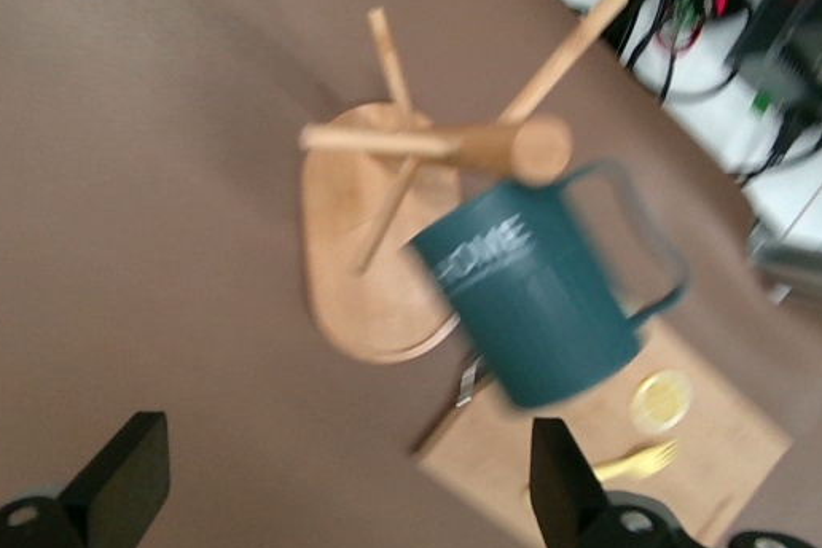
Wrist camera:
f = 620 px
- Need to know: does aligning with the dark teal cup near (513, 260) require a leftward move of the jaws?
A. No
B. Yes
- A
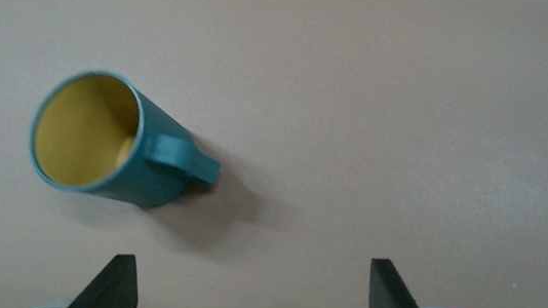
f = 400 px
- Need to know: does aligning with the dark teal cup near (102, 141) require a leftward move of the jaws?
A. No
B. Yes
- B
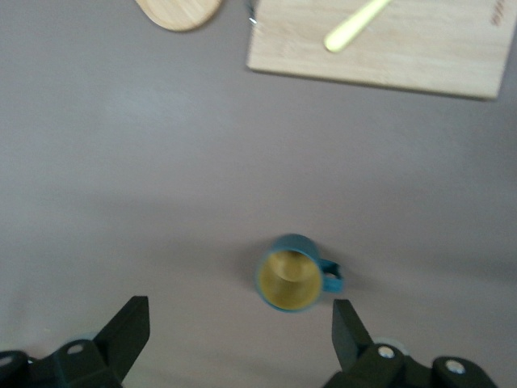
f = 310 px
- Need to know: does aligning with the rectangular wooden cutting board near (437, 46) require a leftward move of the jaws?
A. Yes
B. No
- B
